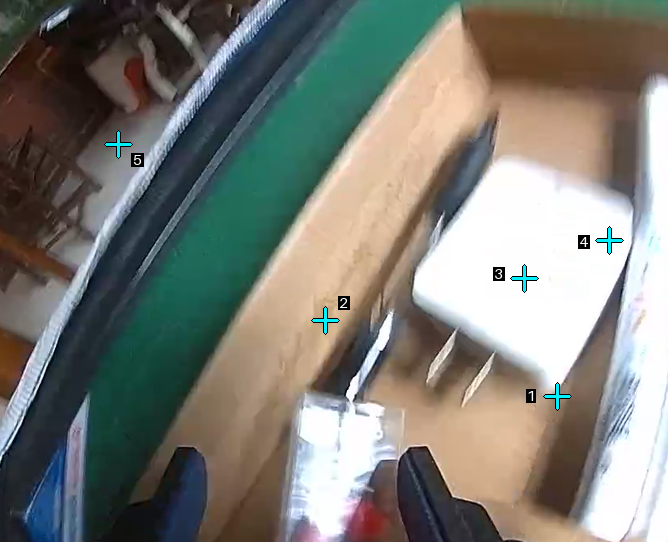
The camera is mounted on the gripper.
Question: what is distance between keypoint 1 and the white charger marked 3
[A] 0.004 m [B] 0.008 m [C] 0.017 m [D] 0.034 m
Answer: [D]

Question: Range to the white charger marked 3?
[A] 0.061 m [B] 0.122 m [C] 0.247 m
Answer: [B]

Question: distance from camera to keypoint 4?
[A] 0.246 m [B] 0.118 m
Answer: [B]

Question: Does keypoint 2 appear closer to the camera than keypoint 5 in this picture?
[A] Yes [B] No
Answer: [A]

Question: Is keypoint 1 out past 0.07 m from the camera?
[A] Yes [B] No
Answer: [A]

